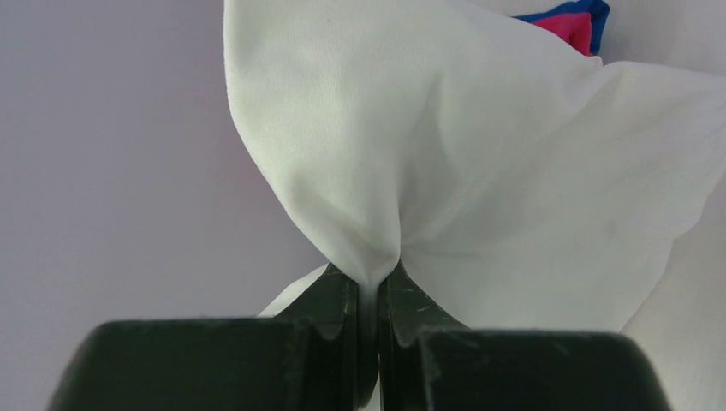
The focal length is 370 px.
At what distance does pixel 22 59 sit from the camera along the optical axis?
0.962 ft

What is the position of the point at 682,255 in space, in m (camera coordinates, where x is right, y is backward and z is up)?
(0.204, -0.238, -0.033)

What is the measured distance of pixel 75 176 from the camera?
330 mm

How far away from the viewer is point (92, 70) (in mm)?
320

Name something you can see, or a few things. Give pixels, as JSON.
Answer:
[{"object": "white shirt", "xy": [479, 170]}]

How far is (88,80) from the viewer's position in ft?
1.049

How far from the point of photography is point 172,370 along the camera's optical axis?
0.031 meters

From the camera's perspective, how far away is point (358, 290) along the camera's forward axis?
97 millimetres

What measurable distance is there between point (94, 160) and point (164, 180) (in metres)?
0.061

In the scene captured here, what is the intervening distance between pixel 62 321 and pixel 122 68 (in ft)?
0.809

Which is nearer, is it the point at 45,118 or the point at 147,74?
the point at 45,118

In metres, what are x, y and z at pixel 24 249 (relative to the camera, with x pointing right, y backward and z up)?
(-0.302, -0.320, -0.039)

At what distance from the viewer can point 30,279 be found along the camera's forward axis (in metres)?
0.328

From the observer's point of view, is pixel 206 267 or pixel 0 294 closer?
pixel 0 294

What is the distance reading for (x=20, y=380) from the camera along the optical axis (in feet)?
1.120

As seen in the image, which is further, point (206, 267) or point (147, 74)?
point (206, 267)

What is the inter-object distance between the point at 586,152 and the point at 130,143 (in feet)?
1.235

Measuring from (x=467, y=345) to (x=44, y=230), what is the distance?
1.370 ft
